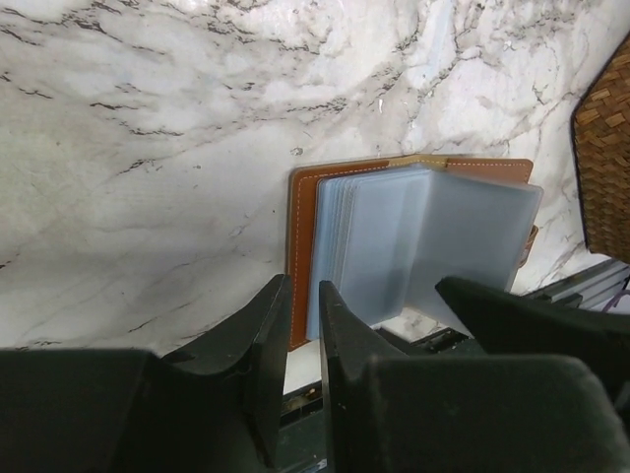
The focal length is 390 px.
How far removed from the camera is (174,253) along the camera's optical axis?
15.6 centimetres

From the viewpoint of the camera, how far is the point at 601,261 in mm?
538

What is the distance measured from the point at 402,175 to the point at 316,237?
5.5 cm

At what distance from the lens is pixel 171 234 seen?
152mm

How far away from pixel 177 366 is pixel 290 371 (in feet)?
0.57

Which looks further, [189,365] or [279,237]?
[279,237]

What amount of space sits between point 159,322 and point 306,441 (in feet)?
0.55

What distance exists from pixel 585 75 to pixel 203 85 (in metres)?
0.30

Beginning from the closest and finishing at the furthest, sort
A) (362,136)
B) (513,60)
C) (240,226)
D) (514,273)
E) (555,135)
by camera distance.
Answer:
(240,226) < (362,136) < (514,273) < (513,60) < (555,135)

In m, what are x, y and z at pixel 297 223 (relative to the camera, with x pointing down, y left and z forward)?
(-0.008, 0.009, 0.180)

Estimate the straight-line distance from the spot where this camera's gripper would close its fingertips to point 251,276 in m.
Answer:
0.04

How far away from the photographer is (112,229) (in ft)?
0.45

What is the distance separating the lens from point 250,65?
14.3cm

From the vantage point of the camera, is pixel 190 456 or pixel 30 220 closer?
pixel 190 456

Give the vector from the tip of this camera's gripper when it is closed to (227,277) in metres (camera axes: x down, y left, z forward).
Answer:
(-0.002, 0.035, 0.027)

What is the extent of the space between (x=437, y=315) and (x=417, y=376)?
0.733 feet

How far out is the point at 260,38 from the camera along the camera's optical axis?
0.14 metres

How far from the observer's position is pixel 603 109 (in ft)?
0.96

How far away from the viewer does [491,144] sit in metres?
0.26

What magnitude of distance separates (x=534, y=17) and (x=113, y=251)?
0.865 ft

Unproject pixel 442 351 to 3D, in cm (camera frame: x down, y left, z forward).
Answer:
(10.2, -11.5, 35.5)

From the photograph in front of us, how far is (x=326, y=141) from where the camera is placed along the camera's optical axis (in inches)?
7.00

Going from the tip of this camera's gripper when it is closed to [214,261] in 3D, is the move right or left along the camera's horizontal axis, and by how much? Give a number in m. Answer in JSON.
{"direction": "left", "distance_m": 0.039}

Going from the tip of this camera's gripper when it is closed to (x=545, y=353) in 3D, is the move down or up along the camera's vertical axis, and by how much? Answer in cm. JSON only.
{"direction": "down", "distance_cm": 3.5}

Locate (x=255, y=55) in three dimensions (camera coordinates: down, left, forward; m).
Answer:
(-0.069, 0.023, 0.143)

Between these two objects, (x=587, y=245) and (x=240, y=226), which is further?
(x=587, y=245)

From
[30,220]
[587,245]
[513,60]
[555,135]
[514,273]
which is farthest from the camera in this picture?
[587,245]
